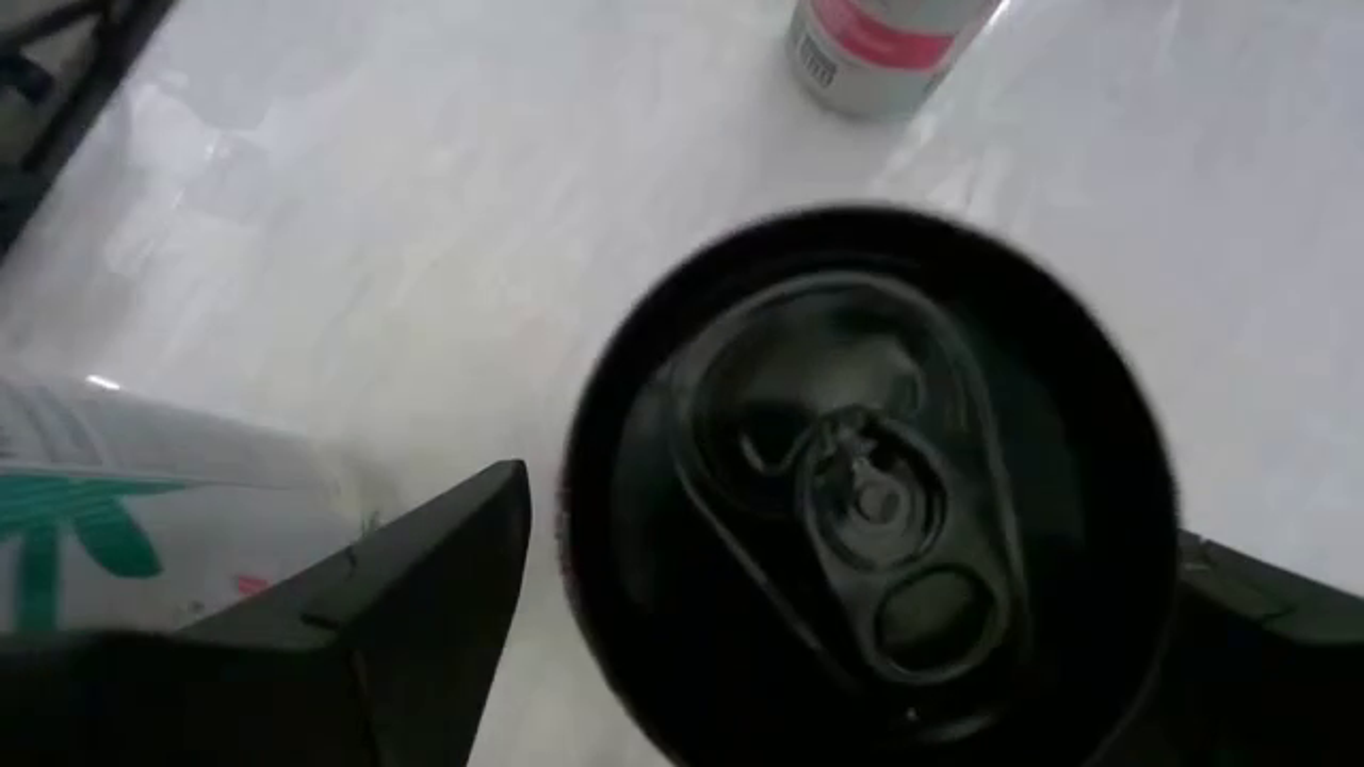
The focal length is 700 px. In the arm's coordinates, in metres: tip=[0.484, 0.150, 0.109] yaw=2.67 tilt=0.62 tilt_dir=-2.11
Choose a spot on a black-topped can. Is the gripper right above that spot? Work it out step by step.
Black-topped can: pixel (872, 488)
Spot straight below the gripper: (746, 498)
Offset right in the picture ~ 0.005 m
Offset up in the picture ~ -0.003 m
Picture right, in the arm's axes = (cos(yaw), sin(yaw)) = (cos(2.67), sin(2.67)) = (-0.891, 0.454)
Picture up, in the arm's axes = (-sin(yaw), cos(yaw)) = (-0.454, -0.891)
Move = offset right * picture right + offset up * picture up = 0.005 * (-0.891, 0.454) + (-0.003) * (-0.454, -0.891) = (-0.003, 0.005) m
New position = tip + move = (0.484, 0.150) + (-0.003, 0.005) = (0.481, 0.155) m
Distance to move = sqrt((-0.003)**2 + 0.005**2) = 0.006 m
Lined up (within 0.02 m)? 0.006 < 0.02, so yes
